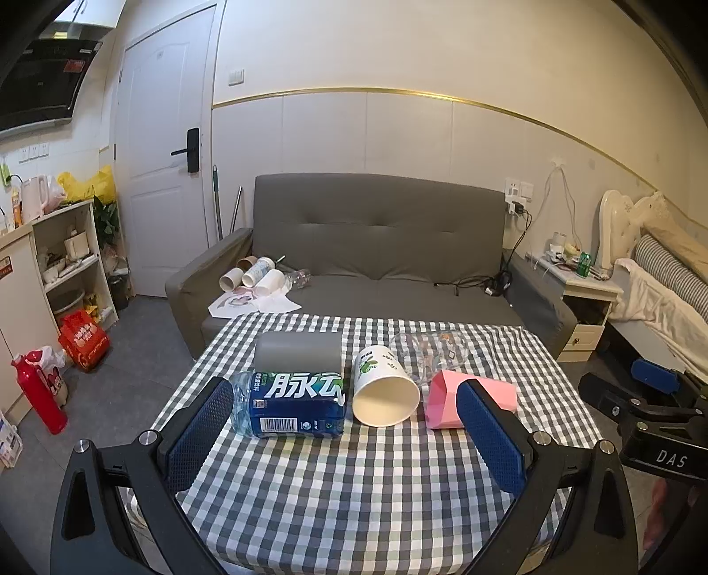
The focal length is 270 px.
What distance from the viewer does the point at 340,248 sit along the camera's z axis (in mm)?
1154

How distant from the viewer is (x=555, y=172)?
38.08 inches

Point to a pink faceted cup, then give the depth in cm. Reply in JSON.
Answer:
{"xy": [442, 405], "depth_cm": 24.9}

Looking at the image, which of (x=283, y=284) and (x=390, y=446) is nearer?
(x=390, y=446)

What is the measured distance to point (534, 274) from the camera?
917 mm

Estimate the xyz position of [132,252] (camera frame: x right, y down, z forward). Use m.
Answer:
(-1.490, -0.354, 1.466)

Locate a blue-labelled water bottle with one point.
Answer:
[291,406]

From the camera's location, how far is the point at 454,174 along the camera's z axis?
1.078 m

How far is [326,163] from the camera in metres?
1.129

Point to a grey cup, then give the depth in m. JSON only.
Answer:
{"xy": [297, 351], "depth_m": 0.298}

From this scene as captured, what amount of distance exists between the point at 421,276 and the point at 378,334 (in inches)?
30.53

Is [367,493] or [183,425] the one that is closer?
[183,425]

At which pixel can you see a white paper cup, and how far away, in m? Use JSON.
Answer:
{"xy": [385, 391], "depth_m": 0.273}

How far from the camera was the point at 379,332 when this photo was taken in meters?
0.446

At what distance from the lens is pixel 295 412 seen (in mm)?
230

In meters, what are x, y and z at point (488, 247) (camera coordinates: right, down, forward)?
(0.646, -0.247, 1.080)

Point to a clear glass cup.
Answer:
[429, 349]

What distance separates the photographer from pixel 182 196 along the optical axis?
1.261 meters

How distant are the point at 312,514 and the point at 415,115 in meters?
1.343

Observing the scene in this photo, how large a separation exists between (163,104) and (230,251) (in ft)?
3.619

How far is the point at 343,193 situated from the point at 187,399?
40.19 inches

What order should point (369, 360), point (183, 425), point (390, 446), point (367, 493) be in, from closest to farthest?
point (183, 425) < point (367, 493) < point (390, 446) < point (369, 360)

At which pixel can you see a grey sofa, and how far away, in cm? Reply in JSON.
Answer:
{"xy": [380, 247], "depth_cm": 113.6}
